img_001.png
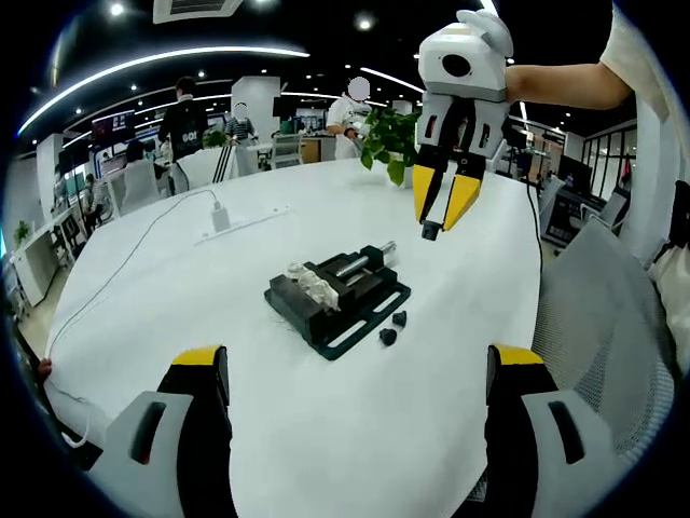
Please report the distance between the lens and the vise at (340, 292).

24.0 cm

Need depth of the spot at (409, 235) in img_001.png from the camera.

46.3 cm

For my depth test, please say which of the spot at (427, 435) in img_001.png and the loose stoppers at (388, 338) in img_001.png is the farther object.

the loose stoppers at (388, 338) in img_001.png

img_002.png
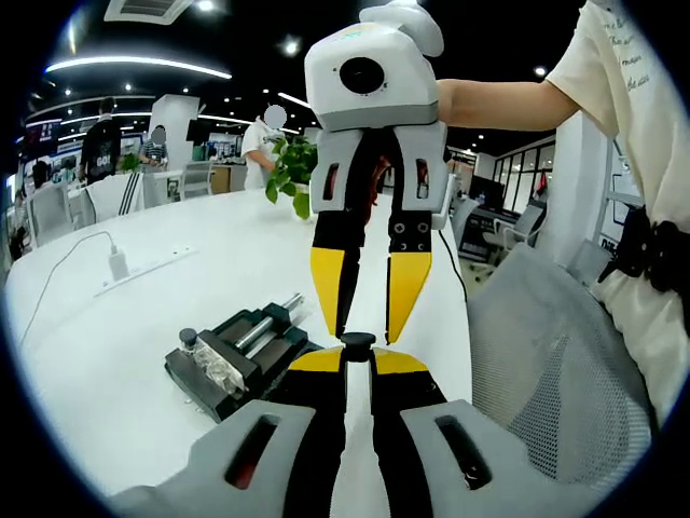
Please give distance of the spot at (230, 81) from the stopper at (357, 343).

535.8 cm

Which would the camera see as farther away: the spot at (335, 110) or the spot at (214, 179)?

the spot at (214, 179)

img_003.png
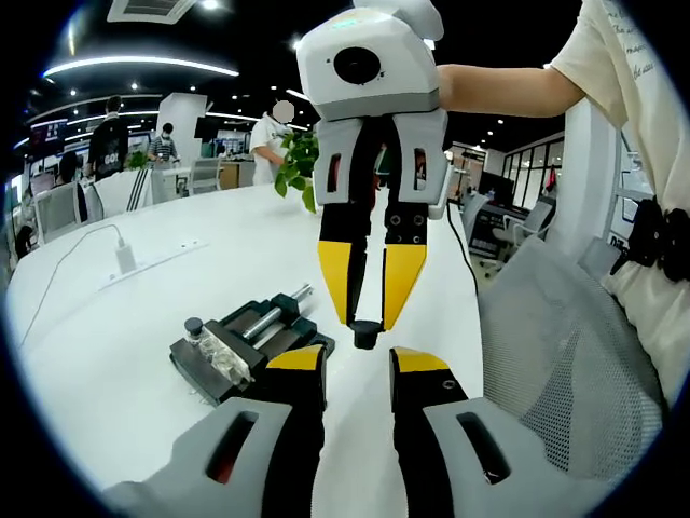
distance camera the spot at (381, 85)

9.8 cm

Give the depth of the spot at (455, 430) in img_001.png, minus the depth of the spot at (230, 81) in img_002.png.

-308.1 cm

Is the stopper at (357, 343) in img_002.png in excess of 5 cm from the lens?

yes

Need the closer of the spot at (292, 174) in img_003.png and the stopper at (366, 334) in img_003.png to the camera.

the stopper at (366, 334) in img_003.png

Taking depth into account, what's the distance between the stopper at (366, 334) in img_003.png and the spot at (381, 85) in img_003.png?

13.3 cm

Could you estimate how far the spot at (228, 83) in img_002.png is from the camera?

327.2 cm

